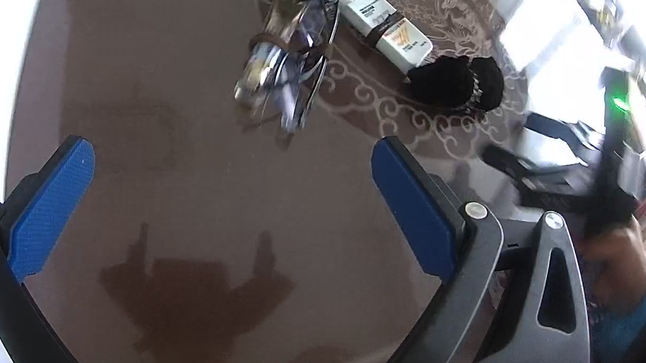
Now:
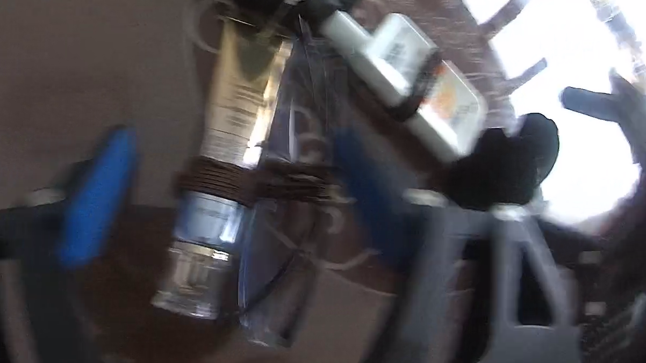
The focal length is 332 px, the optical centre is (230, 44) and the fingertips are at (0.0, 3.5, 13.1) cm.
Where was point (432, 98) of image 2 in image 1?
[392, 34]
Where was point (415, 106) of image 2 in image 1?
[380, 35]
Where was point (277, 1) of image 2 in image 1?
out of view
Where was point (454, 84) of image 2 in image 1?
[408, 29]
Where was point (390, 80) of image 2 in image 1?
[364, 21]
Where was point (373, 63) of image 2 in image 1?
[354, 12]
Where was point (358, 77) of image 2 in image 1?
[349, 23]
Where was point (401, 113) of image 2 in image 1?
[372, 40]
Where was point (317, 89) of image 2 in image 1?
[324, 25]
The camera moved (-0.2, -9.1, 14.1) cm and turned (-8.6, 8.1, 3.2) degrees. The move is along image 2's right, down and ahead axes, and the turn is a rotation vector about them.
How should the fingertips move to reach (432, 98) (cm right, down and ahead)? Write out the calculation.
Match in image 1: (392, 34)
Lens distortion: too large to triangulate
Depth: about 15.6 cm
Right of the camera: about 11.1 cm
Down from the camera: about 3.0 cm
From the fingertips = (right, down, depth) - fingertips = (11.1, 3.0, 15.6) - (0.0, 3.5, 13.1) = (11.1, -0.5, 2.5) cm
Between the fingers? no
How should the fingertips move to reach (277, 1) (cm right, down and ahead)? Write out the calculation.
Match in image 1: out of view, so can't triangulate
Depth: about 15.7 cm
Right of the camera = (x - centre x) * depth / focal length = (277 - 230) * 15.7 / 332 = 2.2 cm
Down from the camera = (y - centre y) * depth / focal length = (1 - 44) * 15.7 / 332 = -2.0 cm
From the fingertips = (right, down, depth) - fingertips = (2.2, -2.0, 15.7) - (0.0, 3.5, 13.1) = (2.2, -5.5, 2.6) cm
Between the fingers? no
